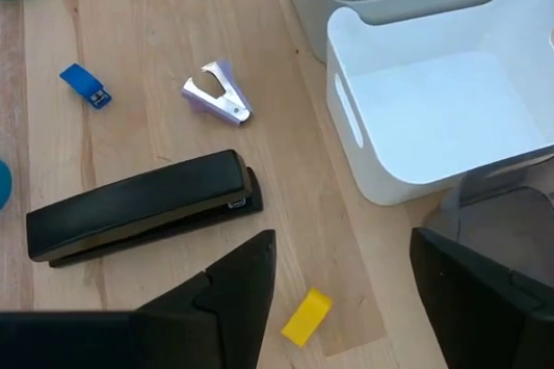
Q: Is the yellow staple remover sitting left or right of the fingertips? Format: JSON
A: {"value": "left"}
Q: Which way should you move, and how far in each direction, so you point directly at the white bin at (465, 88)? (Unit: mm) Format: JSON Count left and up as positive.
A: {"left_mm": -136, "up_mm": 28}
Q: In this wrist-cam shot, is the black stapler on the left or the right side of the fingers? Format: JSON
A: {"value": "left"}
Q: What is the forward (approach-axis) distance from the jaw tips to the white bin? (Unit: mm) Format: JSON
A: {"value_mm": 230}
